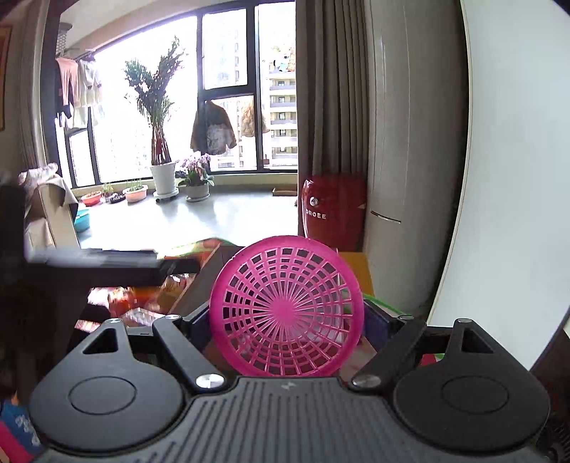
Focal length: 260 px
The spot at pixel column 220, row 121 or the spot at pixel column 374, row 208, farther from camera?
the spot at pixel column 220, row 121
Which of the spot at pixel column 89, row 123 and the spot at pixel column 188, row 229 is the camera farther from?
the spot at pixel column 89, row 123
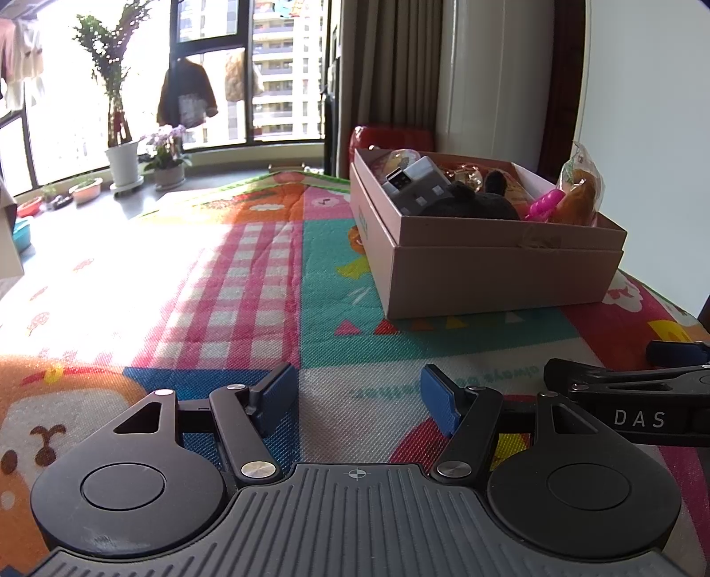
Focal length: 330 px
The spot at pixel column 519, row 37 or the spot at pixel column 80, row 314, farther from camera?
the spot at pixel column 519, row 37
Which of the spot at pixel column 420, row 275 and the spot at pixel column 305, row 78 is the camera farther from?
the spot at pixel column 305, row 78
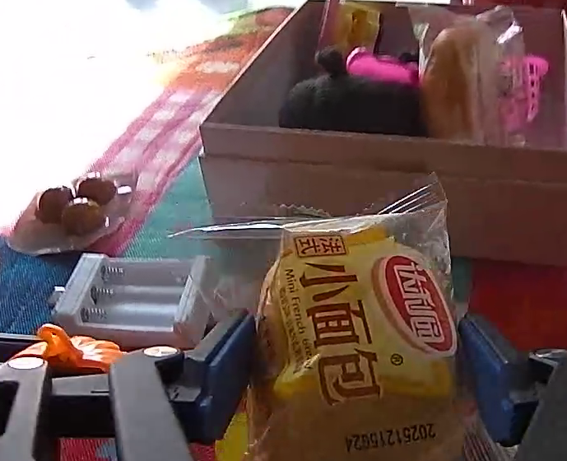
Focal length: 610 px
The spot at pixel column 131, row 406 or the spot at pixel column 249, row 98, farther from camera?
the spot at pixel column 249, row 98
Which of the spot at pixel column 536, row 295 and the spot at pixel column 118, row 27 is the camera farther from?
the spot at pixel column 118, row 27
